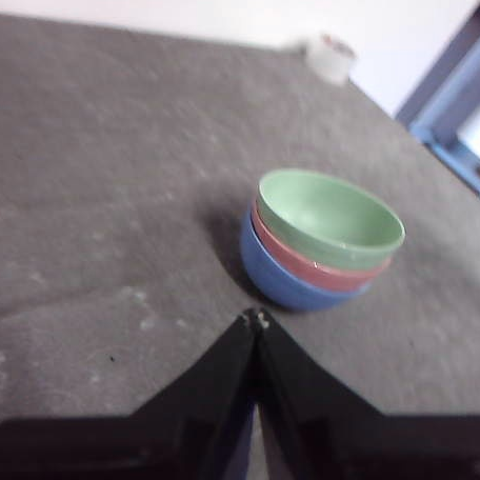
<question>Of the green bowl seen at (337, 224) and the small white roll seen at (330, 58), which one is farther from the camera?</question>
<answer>The small white roll.</answer>
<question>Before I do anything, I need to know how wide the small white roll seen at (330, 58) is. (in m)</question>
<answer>Roughly 0.109 m.</answer>
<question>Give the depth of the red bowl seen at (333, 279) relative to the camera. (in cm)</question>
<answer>Roughly 43.0 cm.</answer>
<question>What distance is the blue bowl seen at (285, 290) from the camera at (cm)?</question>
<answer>Roughly 45.4 cm.</answer>
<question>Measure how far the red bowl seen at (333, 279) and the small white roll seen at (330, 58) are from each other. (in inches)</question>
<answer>Roughly 30.2 in.</answer>
